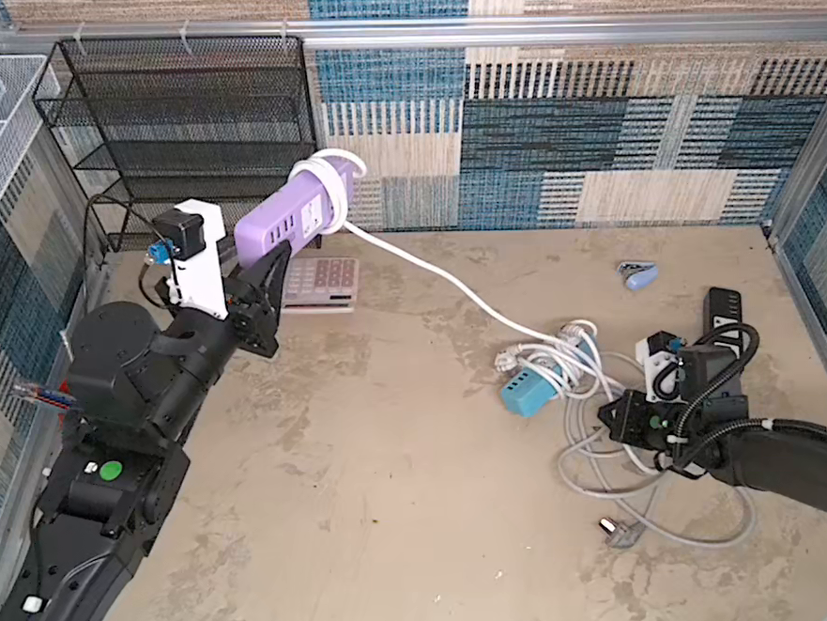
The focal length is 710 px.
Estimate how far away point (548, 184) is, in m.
1.200
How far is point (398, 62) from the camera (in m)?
1.022
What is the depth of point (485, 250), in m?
1.211
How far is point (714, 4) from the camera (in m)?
0.957
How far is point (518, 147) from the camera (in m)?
1.142
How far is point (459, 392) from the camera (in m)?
1.038
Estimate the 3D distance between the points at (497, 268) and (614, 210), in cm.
23.9
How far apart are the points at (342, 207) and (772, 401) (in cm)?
70.1
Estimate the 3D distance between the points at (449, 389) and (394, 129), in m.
0.411
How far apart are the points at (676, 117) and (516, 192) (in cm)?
27.4
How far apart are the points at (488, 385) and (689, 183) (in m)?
0.507
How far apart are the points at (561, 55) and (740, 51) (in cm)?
25.3
